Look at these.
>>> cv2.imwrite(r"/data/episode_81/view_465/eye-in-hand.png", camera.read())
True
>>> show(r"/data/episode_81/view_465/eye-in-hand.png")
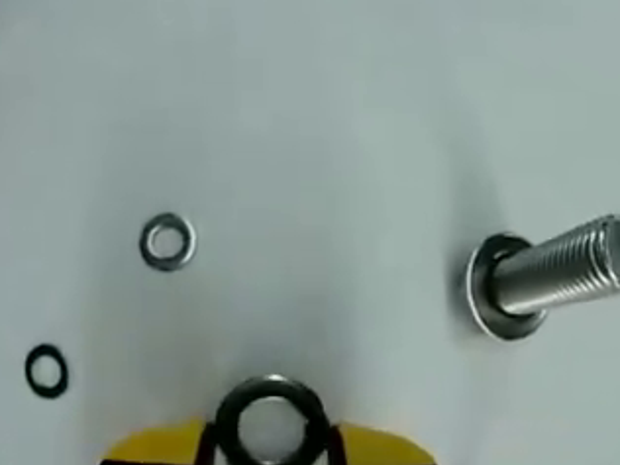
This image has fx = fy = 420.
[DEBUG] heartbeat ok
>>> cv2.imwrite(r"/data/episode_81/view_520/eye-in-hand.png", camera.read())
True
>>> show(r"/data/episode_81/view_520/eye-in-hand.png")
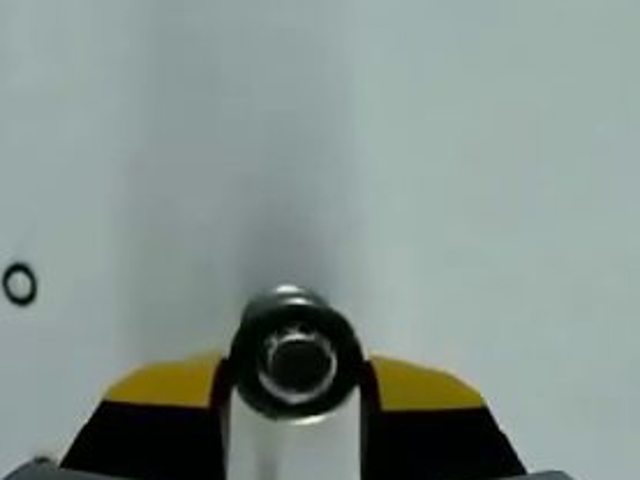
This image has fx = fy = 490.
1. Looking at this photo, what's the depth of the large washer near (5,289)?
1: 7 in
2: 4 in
1
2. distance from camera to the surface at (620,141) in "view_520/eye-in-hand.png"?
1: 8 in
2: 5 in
1
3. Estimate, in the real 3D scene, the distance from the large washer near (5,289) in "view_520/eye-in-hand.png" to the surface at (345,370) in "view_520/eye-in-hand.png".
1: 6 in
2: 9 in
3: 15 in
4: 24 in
1
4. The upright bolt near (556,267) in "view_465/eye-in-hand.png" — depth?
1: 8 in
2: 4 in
2
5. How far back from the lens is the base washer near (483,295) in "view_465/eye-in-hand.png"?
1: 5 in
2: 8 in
1
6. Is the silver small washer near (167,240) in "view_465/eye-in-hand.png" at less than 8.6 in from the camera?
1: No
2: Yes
2
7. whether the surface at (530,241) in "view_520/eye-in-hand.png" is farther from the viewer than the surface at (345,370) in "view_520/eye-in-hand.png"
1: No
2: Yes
2
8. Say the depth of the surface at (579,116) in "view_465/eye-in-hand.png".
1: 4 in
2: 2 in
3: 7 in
3
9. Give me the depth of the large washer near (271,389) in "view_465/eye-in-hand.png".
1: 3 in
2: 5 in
2
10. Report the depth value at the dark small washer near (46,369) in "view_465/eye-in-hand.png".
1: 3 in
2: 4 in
2
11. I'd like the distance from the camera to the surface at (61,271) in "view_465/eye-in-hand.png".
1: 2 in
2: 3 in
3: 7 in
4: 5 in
4
